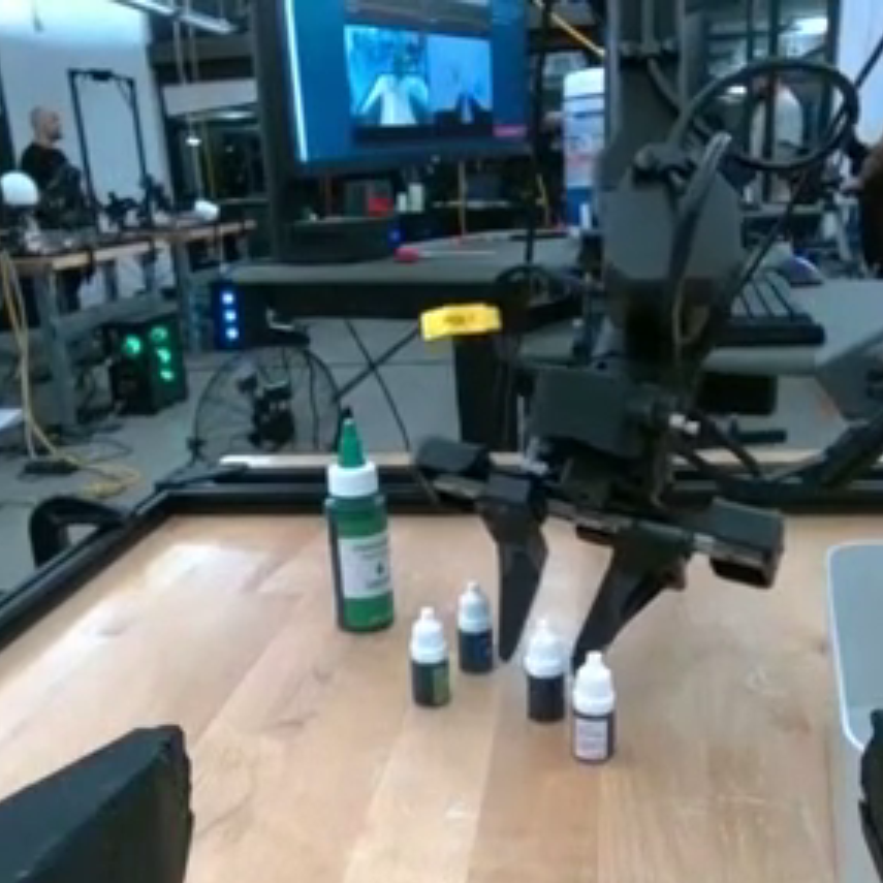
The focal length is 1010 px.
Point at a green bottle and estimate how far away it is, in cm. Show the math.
Position in the image: (360, 525)
Opposite edges: (348, 422), (367, 629)
Apparent size = √((367 - 348)² + (629 - 422)²) = 208 px
True size ≈ 11.8 cm
Distance from the camera = focal length × true size / apparent size = 1010 × 11.8 / 208 = 57.3 cm
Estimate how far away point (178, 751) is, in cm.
10.0
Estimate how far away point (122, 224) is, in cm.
436.5
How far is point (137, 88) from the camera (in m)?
4.646
